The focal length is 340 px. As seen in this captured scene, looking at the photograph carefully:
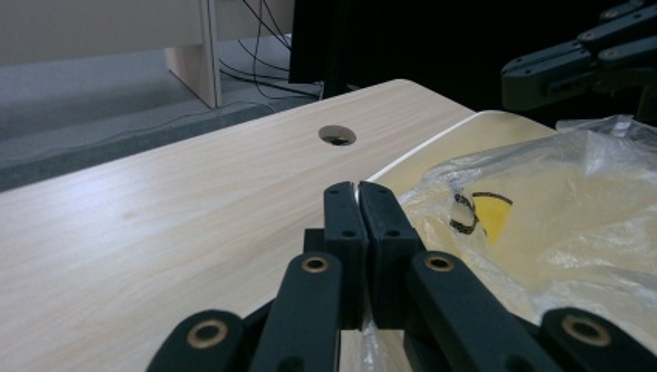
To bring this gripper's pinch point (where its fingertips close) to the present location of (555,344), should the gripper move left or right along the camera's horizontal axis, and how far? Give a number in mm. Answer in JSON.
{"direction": "right", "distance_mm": 26}

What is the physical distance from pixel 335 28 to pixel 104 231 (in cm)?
135.0

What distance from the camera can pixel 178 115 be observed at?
5.319 ft

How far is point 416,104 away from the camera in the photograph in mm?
542

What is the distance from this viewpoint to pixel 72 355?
205mm

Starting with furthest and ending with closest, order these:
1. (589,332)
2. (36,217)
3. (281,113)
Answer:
(281,113), (36,217), (589,332)

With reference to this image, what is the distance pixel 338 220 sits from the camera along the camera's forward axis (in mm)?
86

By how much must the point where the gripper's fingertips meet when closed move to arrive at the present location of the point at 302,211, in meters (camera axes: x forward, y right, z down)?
(0.211, -0.034, 0.017)

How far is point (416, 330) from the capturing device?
70mm

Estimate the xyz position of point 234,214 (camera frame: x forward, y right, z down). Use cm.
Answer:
(31.0, -8.6, 2.6)

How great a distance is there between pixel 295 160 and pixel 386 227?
1.016 ft

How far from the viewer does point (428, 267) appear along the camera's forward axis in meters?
0.071

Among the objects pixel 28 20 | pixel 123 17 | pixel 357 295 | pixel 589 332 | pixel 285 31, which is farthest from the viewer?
pixel 285 31

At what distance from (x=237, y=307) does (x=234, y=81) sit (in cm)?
190.6

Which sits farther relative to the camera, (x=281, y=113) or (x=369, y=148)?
(x=281, y=113)

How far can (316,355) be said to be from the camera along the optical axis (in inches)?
1.90

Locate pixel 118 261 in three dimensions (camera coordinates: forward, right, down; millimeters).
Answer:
(258, -162, 58)

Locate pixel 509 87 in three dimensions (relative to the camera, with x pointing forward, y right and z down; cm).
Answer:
(19.1, 10.3, -5.6)

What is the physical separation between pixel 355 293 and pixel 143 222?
0.877ft

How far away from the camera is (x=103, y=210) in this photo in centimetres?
29.4

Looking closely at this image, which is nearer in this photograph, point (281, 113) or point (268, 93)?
point (281, 113)

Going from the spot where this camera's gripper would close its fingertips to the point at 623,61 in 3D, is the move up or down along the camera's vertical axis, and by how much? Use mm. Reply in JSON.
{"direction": "up", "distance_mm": 70}

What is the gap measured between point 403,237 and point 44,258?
0.292 metres

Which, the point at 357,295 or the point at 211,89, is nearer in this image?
the point at 357,295

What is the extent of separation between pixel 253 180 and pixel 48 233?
173 mm

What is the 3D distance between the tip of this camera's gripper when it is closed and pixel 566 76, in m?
0.149

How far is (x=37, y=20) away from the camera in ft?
3.648
